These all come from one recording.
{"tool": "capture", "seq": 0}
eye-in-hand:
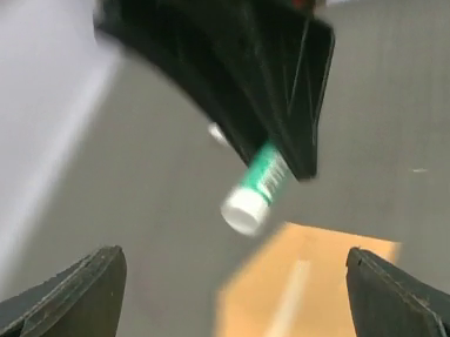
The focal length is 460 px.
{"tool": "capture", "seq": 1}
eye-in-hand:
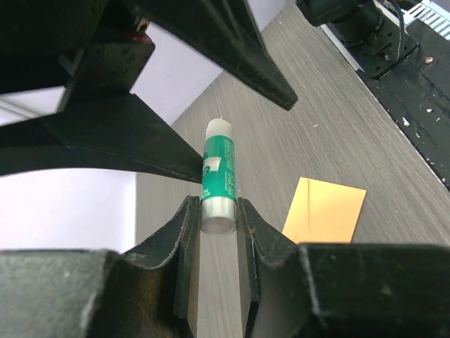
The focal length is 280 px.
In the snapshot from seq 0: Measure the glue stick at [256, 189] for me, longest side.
0.043 m.
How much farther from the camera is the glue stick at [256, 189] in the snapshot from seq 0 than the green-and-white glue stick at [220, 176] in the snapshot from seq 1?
0.063 m.
